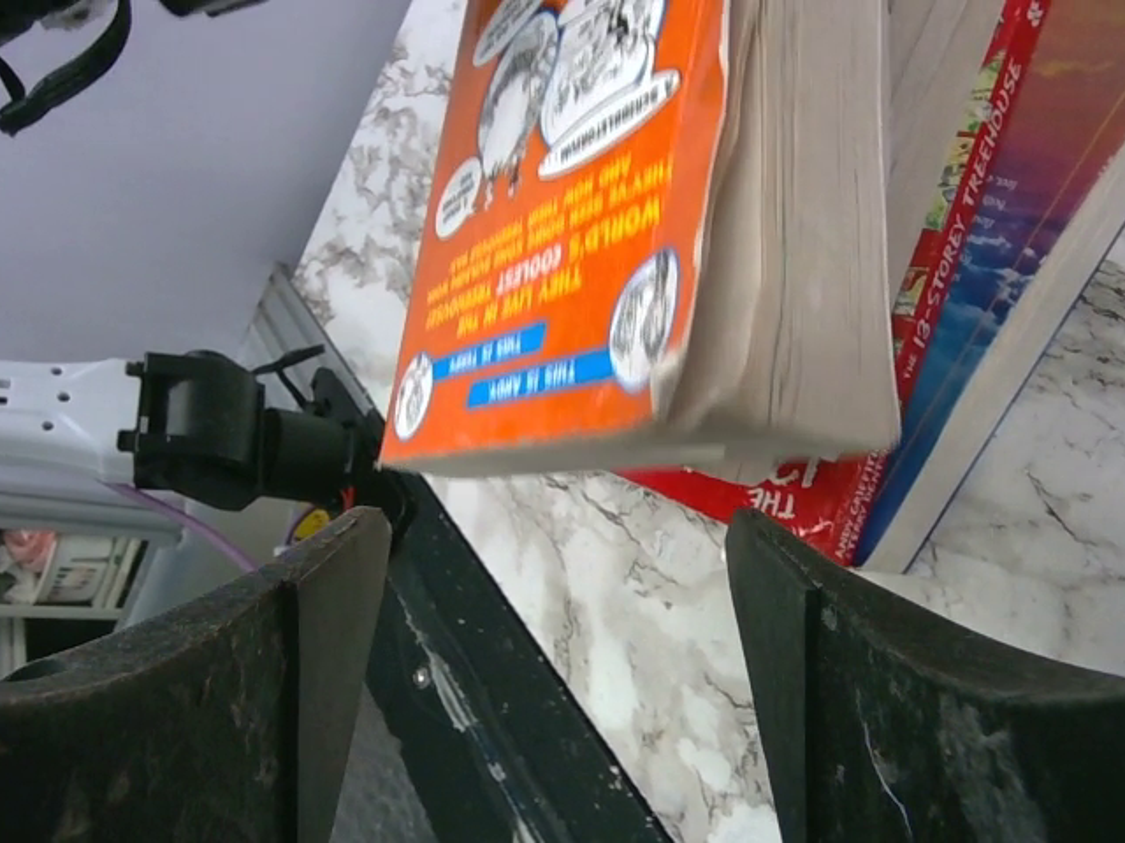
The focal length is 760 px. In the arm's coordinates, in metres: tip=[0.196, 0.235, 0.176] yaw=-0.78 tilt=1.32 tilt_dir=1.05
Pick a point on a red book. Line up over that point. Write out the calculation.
Red book: pixel (816, 496)
Where the gripper would land: (908, 587)
Gap right in the image ≈ -0.007 m
Gap up in the image ≈ 0.025 m
Image right, in the arm's axes = (cos(yaw), sin(yaw)) = (cos(-0.78), sin(-0.78)) = (0.711, -0.703)
Image up, in the arm's axes = (-sin(yaw), cos(yaw)) = (0.703, 0.711)
Move = gap right * image right + gap up * image up = -0.007 * (0.711, -0.703) + 0.025 * (0.703, 0.711) = (0.013, 0.023) m
Goal = tip + move = (0.196, 0.235) + (0.013, 0.023) = (0.209, 0.258) m
Distance to move = sqrt(0.013^2 + 0.023^2) = 0.026 m
Lined up already (within 0.02 m)? 0.026 >= 0.02, so no
